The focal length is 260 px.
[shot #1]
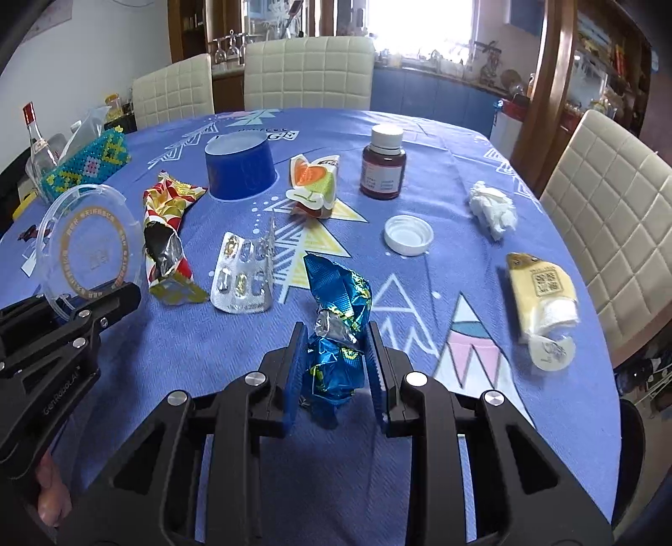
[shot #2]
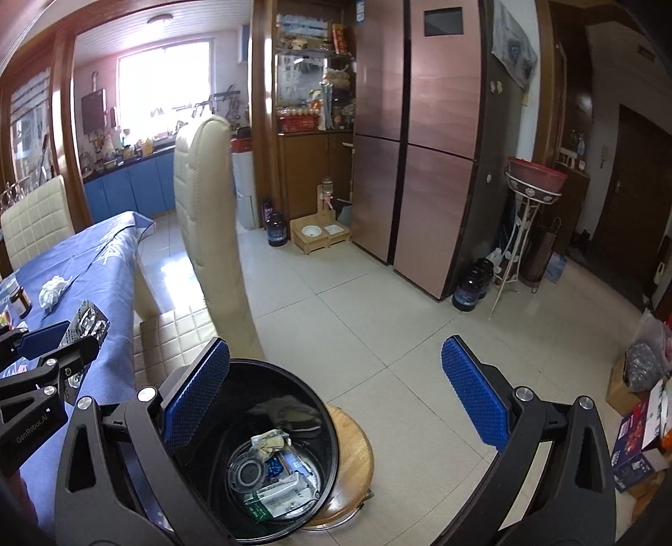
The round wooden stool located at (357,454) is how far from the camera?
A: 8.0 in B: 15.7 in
B
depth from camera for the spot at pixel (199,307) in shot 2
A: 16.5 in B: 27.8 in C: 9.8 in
B
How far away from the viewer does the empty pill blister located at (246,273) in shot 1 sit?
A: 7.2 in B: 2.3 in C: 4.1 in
A
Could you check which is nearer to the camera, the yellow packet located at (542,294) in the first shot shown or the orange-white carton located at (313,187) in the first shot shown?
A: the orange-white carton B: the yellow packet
B
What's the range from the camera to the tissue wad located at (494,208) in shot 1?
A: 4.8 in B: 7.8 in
B
